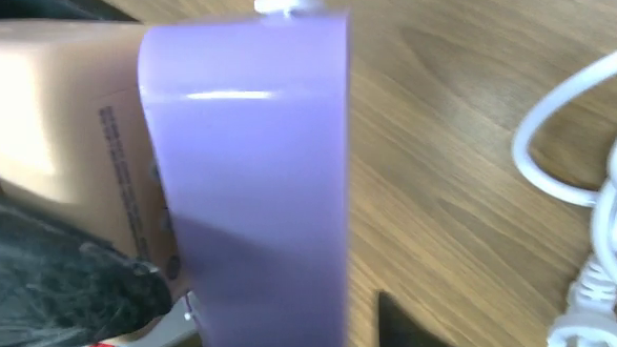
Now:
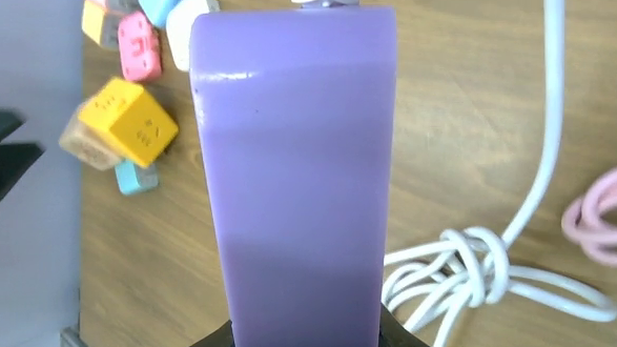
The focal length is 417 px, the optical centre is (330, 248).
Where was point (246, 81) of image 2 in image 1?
moved
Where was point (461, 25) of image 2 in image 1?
out of view
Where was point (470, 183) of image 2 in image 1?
out of view
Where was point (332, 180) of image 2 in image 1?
moved
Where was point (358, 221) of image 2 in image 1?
moved
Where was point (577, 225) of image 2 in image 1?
out of view
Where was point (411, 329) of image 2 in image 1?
out of view
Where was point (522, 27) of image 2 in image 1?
out of view
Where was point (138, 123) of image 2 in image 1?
out of view
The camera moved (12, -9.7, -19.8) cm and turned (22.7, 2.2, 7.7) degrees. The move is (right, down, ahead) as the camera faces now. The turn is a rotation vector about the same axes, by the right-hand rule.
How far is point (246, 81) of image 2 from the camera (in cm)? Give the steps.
Same point in image 1: it moved, so can't triangulate
Depth ≈ 5.9 cm
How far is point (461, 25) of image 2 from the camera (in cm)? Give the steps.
Same point in image 1: out of view, so can't triangulate
Depth ≈ 26.7 cm
